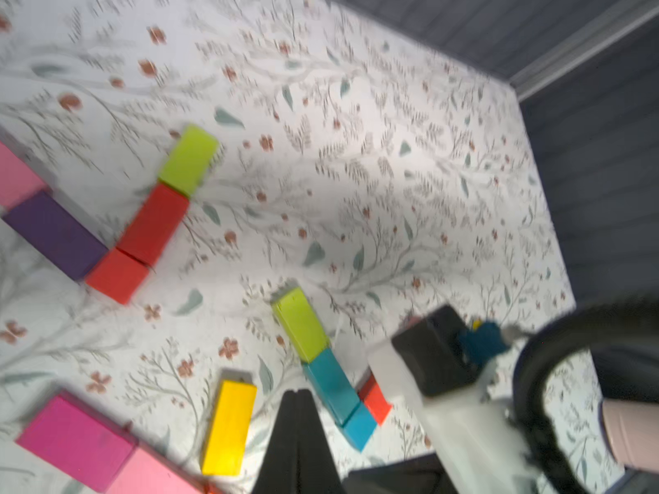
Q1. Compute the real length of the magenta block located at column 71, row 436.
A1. I'd put the magenta block located at column 71, row 436 at 6.0 cm.

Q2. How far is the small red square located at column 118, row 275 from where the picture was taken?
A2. Roughly 20.2 cm from the viewpoint.

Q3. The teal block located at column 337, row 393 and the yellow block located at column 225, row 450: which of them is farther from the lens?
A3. the teal block

